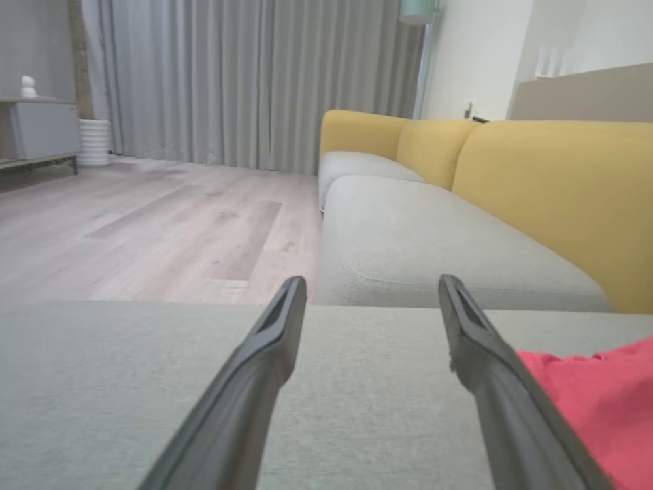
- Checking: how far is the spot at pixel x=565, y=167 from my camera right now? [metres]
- Depth: 0.834 metres.
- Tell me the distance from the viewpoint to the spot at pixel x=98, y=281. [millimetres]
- Roughly 1157 millimetres from the viewpoint.
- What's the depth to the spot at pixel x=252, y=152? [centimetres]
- 353.2 centimetres or so.
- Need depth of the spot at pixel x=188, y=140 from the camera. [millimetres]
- It's 3476 millimetres away.
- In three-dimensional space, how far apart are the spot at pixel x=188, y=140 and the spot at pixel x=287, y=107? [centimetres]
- About 102.5 centimetres apart.
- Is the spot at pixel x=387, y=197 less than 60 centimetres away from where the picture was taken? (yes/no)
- No
